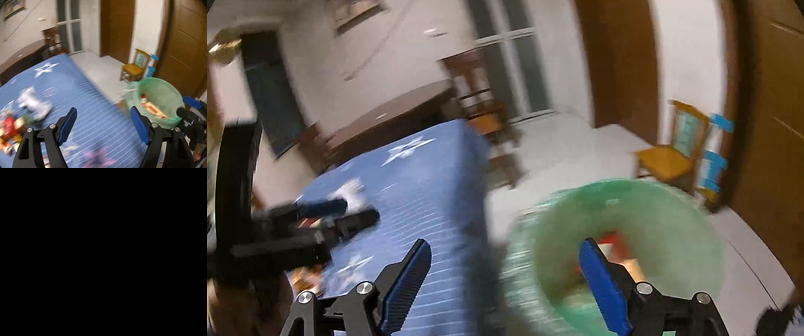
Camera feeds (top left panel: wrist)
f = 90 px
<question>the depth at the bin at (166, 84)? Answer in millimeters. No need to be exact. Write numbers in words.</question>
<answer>three hundred fifty-five millimetres</answer>
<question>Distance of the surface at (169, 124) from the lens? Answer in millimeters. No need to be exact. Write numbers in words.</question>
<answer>one hundred ninety-four millimetres</answer>
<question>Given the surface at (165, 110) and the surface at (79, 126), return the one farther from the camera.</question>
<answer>the surface at (165, 110)</answer>
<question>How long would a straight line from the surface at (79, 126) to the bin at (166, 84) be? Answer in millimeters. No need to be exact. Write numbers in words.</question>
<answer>four hundred twenty-nine millimetres</answer>
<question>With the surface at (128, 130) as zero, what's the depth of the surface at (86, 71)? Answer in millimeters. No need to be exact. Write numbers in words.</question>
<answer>one thousand four hundred ninety-seven millimetres</answer>
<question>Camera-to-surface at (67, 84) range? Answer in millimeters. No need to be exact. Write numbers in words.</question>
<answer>three hundred ten millimetres</answer>
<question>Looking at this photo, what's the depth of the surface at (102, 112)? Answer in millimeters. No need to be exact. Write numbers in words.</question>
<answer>two hundred twenty-three millimetres</answer>
